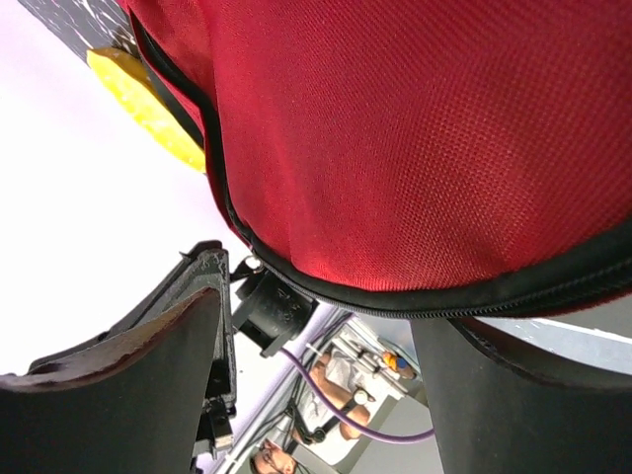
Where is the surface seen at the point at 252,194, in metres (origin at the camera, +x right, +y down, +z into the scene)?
(-0.037, -0.026, 0.211)

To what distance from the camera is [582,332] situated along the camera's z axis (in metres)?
0.273

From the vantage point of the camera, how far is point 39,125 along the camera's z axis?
1.985 ft

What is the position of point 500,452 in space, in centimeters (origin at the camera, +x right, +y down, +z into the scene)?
(3.7, 4.4, 7.9)

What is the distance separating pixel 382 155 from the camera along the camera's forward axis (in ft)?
0.390

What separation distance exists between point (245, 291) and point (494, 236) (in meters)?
0.369

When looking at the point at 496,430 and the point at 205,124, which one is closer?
the point at 496,430

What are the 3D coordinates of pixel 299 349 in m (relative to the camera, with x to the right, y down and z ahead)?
(-0.044, 0.232, 0.832)

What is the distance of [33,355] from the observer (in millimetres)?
625

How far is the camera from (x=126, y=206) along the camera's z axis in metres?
0.664

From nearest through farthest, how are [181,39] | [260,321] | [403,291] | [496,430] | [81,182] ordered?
[496,430] < [403,291] < [181,39] < [260,321] < [81,182]

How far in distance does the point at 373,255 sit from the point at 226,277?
0.091 m

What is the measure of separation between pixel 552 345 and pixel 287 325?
0.843 ft

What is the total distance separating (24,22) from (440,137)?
751mm

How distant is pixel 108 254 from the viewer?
0.660 m

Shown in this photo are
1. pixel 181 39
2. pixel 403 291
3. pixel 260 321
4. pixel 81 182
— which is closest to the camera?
pixel 403 291

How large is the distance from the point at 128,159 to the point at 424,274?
66.4 cm

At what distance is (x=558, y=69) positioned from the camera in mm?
78

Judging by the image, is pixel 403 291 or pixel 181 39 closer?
pixel 403 291

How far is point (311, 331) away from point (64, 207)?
517 mm

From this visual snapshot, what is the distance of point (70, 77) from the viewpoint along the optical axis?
0.615 meters

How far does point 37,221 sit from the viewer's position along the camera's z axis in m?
0.615

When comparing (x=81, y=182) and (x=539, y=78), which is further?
(x=81, y=182)
